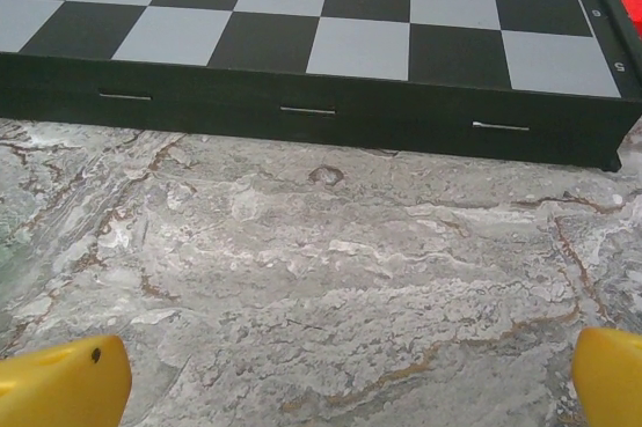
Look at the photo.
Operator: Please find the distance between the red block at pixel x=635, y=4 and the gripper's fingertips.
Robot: 23.9 cm
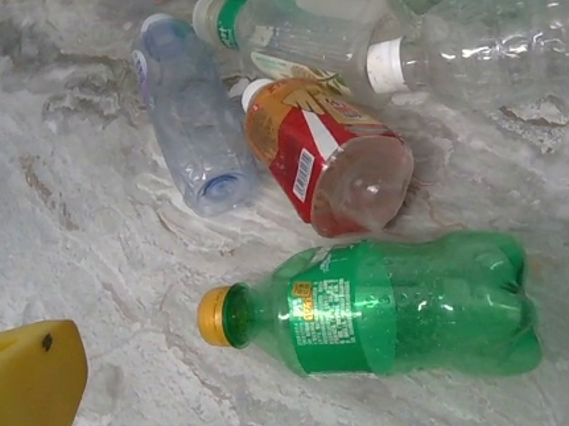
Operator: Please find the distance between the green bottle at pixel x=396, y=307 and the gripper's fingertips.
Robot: 12.2 cm
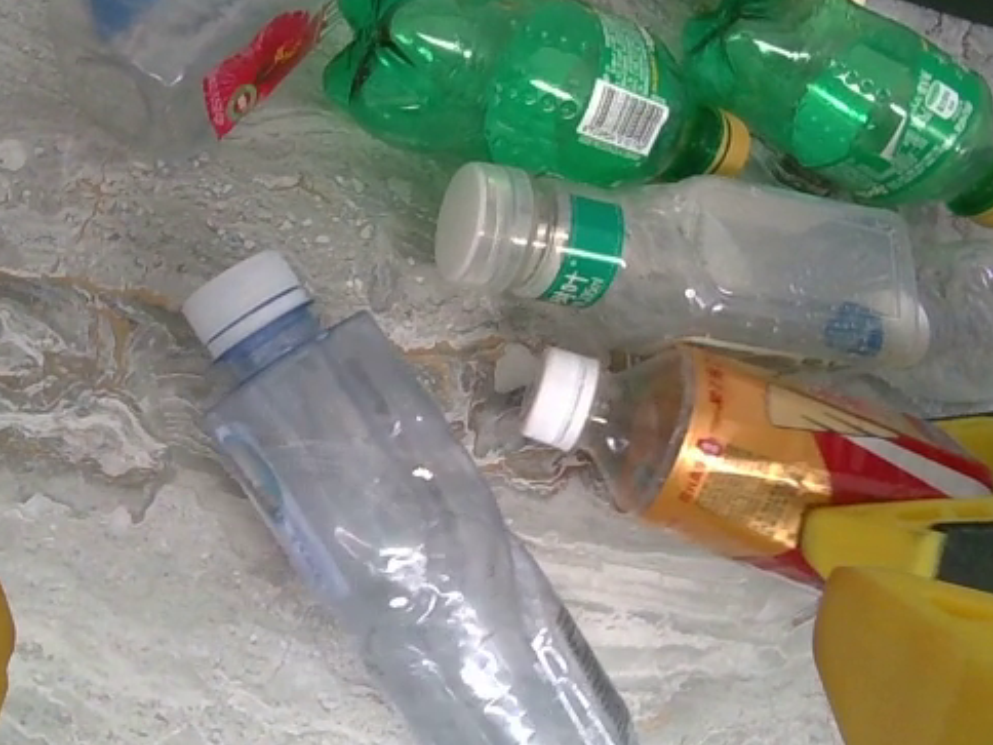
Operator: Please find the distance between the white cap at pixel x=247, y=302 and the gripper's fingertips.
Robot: 13.3 cm
